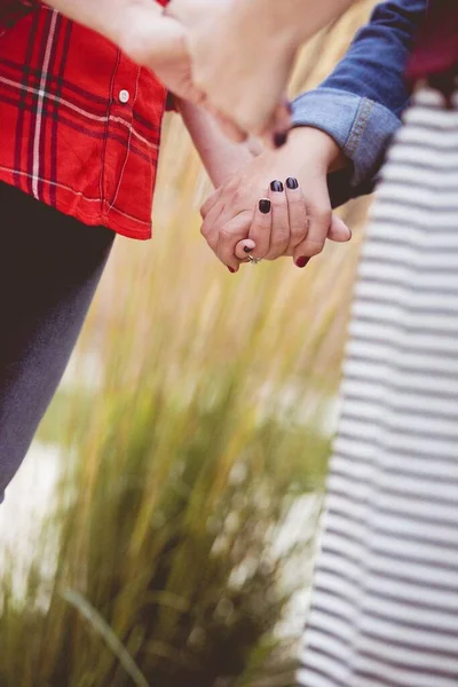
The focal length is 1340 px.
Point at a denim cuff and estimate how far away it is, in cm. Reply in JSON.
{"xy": [349, 127], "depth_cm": 139.7}
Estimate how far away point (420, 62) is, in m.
1.057
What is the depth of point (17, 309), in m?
1.442
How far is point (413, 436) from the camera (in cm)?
101.3
